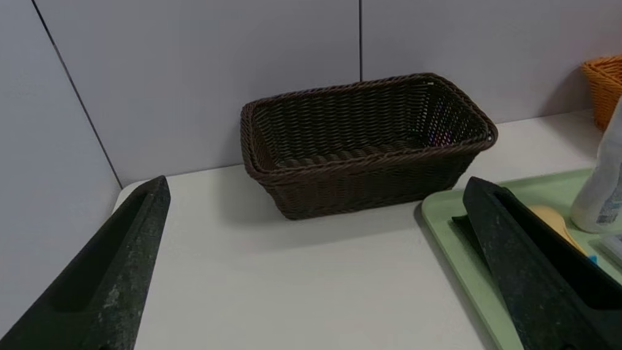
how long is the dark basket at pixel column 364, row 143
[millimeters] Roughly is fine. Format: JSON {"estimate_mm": 286}
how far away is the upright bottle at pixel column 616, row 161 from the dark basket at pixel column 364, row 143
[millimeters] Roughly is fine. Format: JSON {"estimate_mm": 307}
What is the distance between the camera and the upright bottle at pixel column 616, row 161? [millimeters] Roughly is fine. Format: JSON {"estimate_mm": 377}
